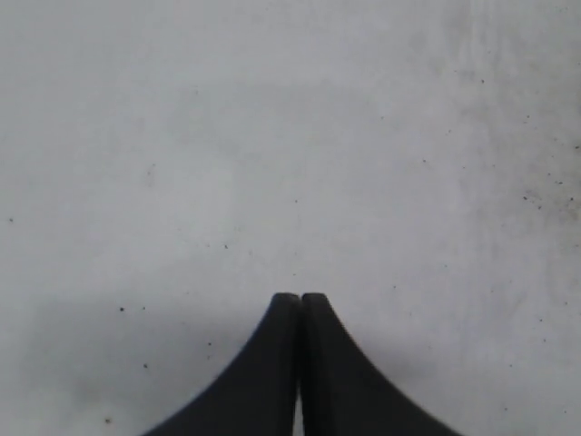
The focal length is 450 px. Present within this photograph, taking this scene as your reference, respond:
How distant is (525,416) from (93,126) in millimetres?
189

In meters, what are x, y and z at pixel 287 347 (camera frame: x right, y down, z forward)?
(-0.001, 0.029, 0.087)

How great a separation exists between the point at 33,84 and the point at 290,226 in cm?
10.8

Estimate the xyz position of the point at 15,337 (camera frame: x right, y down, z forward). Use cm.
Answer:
(-8.2, 4.1, 13.5)

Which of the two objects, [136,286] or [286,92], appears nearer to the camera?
[136,286]

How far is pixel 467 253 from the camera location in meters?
0.182

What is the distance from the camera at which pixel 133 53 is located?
0.181 m

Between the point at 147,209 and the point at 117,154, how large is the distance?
0.024 meters

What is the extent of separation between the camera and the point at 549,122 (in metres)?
0.220

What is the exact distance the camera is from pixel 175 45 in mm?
187

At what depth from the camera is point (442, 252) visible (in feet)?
0.590

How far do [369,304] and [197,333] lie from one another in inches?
2.43

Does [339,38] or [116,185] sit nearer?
[116,185]

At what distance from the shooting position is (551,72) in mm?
233

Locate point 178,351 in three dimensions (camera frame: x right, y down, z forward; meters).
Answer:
(-0.036, 0.049, 0.144)

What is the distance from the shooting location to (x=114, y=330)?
0.142 m

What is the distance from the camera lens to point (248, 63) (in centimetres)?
19.2

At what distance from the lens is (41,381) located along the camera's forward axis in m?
0.132

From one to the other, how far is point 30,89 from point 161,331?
101mm

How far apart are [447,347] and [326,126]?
0.098 m
